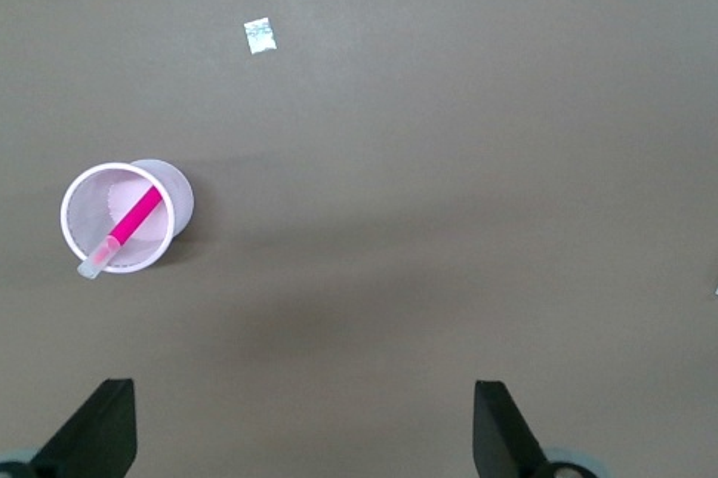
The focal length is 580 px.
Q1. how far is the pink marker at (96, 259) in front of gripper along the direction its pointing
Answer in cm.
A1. 28.6 cm

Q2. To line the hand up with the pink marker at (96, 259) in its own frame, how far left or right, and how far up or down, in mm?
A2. Left by 185 mm, down by 29 mm

